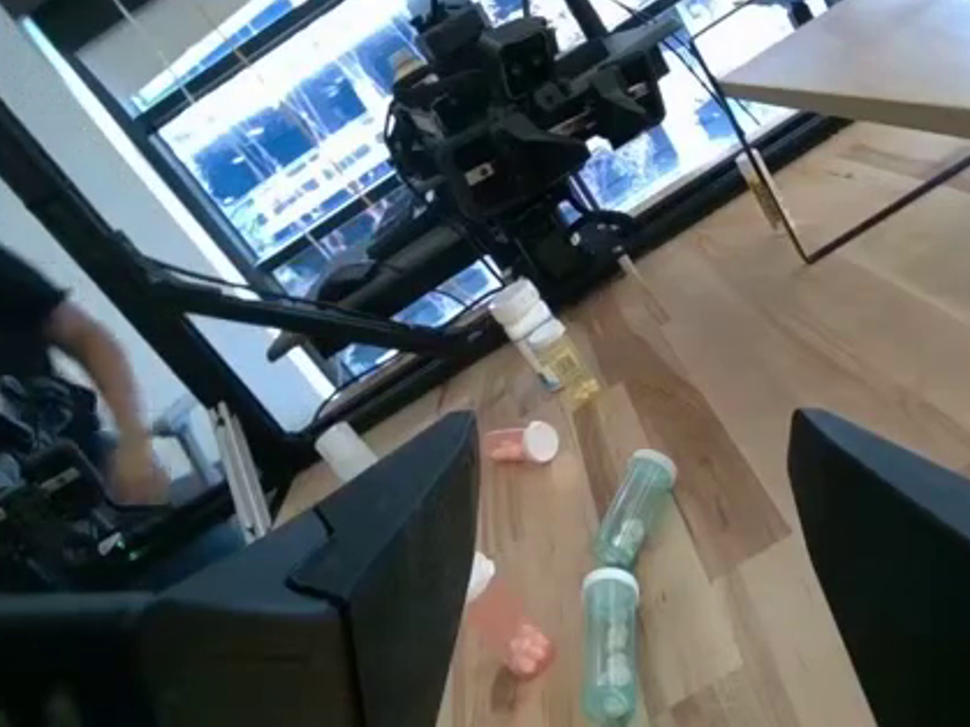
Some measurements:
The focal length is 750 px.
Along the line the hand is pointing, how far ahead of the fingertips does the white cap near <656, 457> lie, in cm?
25.8 centimeters

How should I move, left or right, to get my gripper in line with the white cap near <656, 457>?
Right

